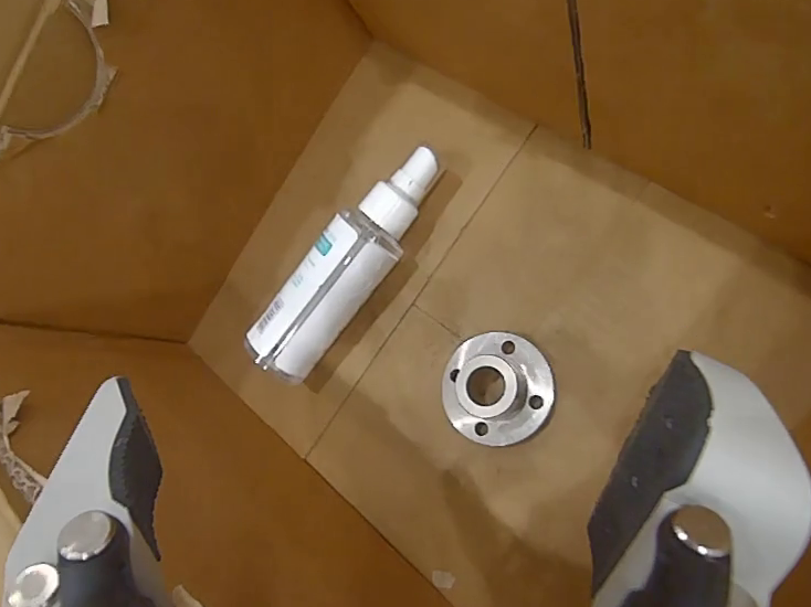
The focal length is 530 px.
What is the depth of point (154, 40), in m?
0.215
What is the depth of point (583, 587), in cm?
24.1
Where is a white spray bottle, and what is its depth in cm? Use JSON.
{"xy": [347, 279], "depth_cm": 26.1}
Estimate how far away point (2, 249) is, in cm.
22.2
